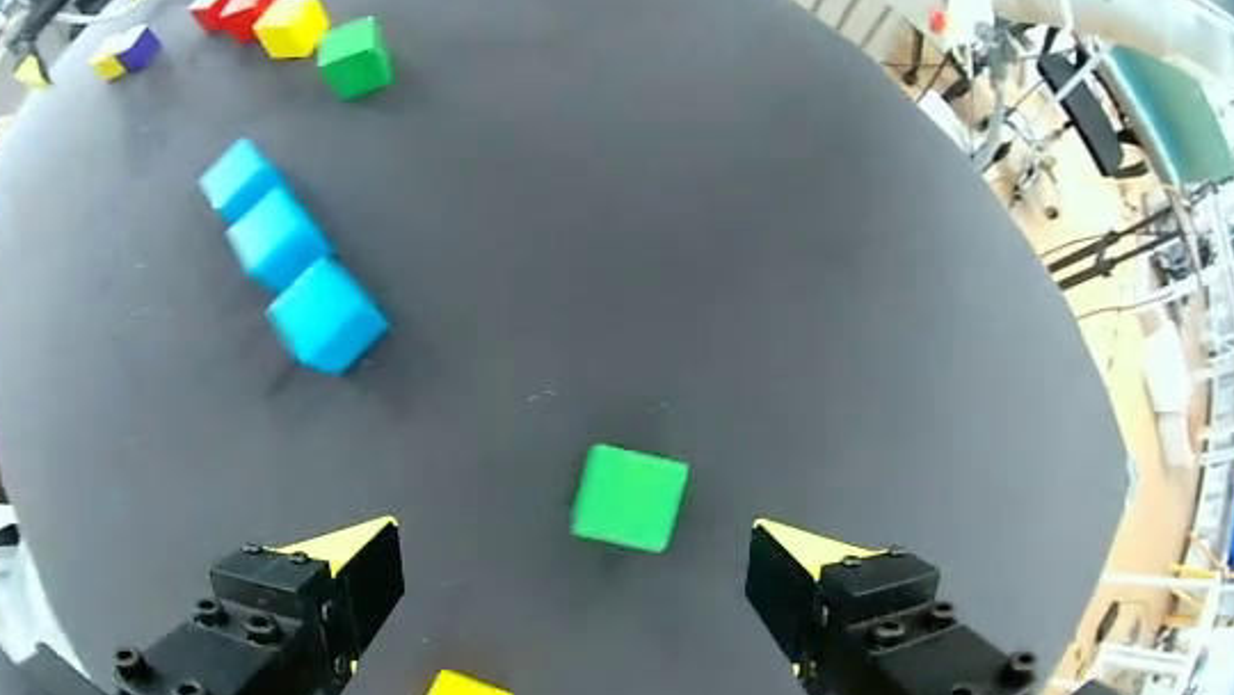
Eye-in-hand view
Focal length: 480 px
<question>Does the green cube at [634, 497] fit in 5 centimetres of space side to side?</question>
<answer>yes</answer>
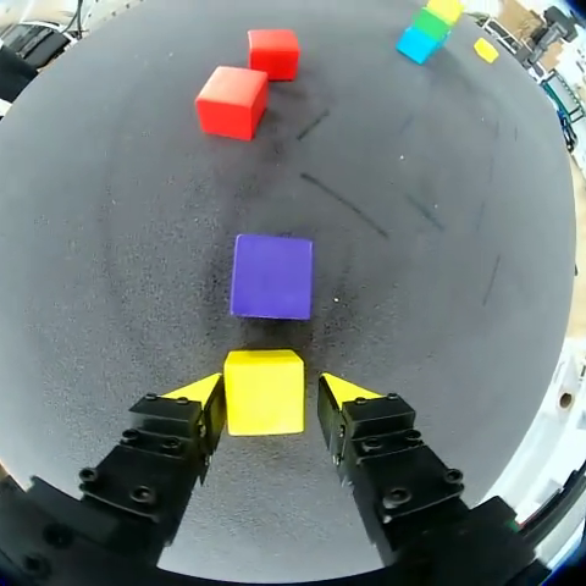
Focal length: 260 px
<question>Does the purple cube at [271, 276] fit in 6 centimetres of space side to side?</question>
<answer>yes</answer>
